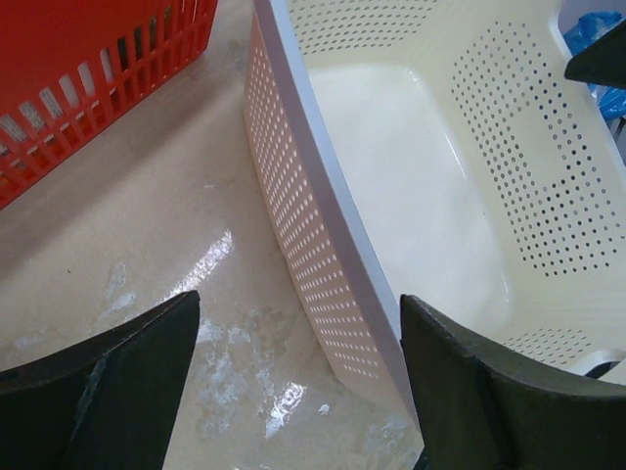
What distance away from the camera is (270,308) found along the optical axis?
1.178 feet

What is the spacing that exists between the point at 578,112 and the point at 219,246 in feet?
1.11

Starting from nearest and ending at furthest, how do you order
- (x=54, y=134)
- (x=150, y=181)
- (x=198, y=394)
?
(x=54, y=134) < (x=198, y=394) < (x=150, y=181)

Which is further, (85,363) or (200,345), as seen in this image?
(200,345)

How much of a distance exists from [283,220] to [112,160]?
0.17 metres

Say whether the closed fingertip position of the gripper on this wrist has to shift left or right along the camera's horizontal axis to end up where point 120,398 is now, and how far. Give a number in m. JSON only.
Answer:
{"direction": "left", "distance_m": 0.038}

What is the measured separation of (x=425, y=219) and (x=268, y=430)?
0.27 m

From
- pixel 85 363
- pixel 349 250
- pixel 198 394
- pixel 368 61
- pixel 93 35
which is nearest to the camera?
pixel 85 363

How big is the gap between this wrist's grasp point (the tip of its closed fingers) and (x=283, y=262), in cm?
22.6

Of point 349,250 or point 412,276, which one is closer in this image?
point 349,250

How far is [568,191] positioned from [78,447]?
0.41m

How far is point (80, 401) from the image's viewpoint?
0.239ft

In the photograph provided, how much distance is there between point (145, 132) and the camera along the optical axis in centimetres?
36.1

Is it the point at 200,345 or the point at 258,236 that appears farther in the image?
the point at 258,236

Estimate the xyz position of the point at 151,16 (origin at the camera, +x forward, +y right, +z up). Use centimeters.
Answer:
(26.9, -12.0, 15.8)

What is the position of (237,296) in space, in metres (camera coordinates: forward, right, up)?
(0.353, -0.076, -0.054)

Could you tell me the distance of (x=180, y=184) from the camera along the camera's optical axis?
36.1 cm

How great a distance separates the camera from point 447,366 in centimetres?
9.5

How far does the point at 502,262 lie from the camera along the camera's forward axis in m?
0.44

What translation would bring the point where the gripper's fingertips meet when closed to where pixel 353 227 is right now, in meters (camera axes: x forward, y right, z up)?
(0.038, 0.025, 0.030)

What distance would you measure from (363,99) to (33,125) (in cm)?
32.0

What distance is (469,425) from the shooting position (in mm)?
82

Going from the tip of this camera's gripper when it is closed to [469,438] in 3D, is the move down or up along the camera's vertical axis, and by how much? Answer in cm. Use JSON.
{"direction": "down", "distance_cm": 1.9}

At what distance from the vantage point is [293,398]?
347 millimetres

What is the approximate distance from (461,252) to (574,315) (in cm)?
12.5

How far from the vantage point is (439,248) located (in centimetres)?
42.8

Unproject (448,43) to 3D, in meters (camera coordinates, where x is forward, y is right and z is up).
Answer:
(0.414, 0.141, 0.213)
